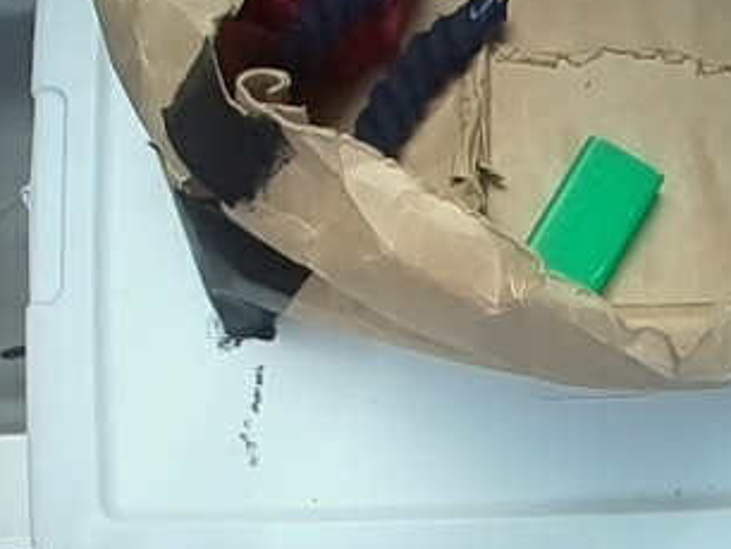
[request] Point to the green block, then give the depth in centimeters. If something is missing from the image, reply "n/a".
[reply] 598,211, 26 centimetres
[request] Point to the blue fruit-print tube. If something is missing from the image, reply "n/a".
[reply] n/a
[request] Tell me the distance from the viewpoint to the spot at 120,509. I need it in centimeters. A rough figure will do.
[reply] That's 29 centimetres.
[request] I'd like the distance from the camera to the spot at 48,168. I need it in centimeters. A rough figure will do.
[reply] The spot at 48,168 sits about 32 centimetres away.
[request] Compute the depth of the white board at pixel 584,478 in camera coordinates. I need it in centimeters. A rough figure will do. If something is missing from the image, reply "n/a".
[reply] Around 26 centimetres.
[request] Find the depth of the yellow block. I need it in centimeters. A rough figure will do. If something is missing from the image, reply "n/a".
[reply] n/a
